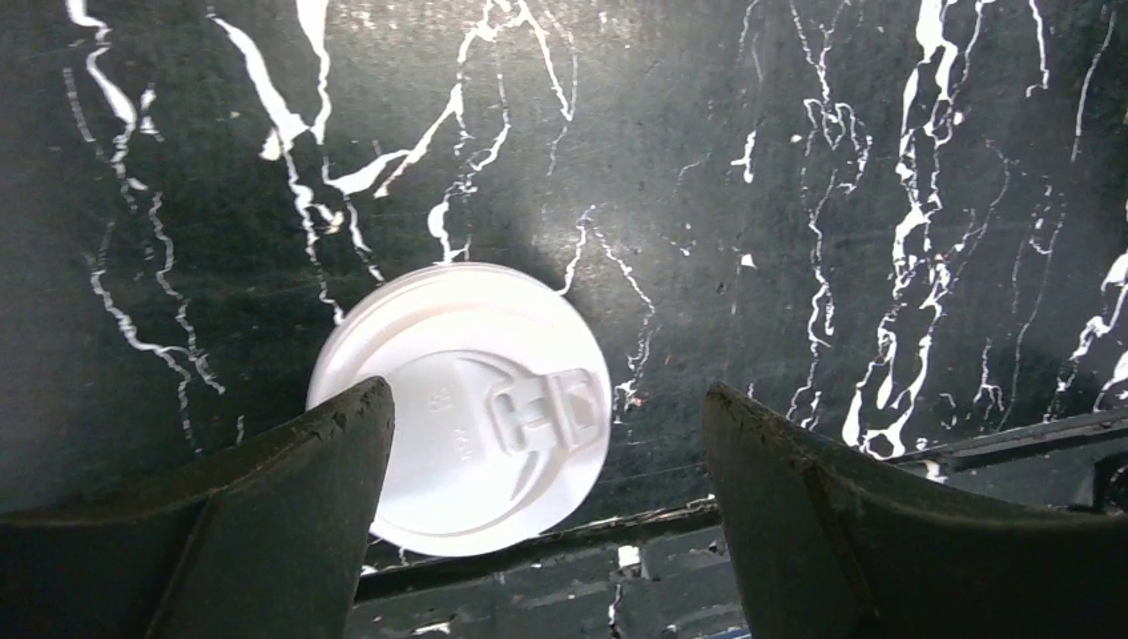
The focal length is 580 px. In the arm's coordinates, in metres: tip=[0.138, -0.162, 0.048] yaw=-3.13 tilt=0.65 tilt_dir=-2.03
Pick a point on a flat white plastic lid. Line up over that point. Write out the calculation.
Flat white plastic lid: at (439, 346)
Going straight down, the gripper lands at: (525, 369)
Error right in the picture ≈ -0.024 m
Error up in the picture ≈ 0.009 m
Picture right, in the arm's axes = (cos(yaw), sin(yaw)) = (cos(-3.13), sin(-3.13)) = (-1.000, -0.012)
Picture up, in the arm's axes = (-sin(yaw), cos(yaw)) = (0.012, -1.000)
Move = error right * picture right + error up * picture up = -0.024 * (-1.000, -0.012) + 0.009 * (0.012, -1.000) = (0.024, -0.009) m
Target = tip + move = (0.138, -0.162) + (0.024, -0.009) = (0.162, -0.171) m
Distance to move = sqrt(0.024^2 + (-0.009)^2) = 0.026 m
Already lined up (within 0.02 m)? 0.026 >= 0.02, so no
